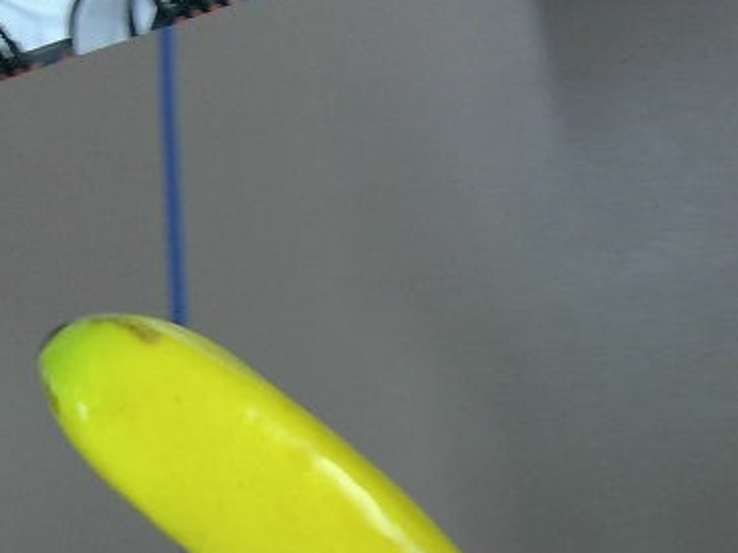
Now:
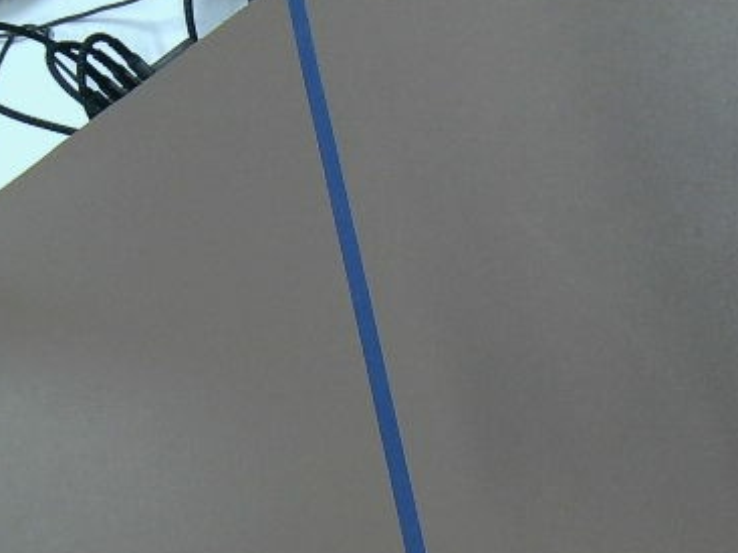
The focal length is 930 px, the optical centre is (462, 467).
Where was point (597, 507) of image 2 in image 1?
hidden
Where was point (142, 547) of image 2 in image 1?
out of view
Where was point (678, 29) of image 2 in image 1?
[324, 167]
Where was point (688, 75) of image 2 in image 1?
[322, 202]
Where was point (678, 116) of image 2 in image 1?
[308, 228]
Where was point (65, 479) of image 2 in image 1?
out of view
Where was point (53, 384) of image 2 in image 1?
out of view
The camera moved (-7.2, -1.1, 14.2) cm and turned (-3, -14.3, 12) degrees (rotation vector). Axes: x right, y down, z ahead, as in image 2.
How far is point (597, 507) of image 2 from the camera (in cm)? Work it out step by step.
Same point in image 1: hidden, so can't triangulate
Depth by eye ≈ 36.8 cm
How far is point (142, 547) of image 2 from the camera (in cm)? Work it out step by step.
Same point in image 1: out of view, so can't triangulate
Depth by eye ≈ 49.1 cm
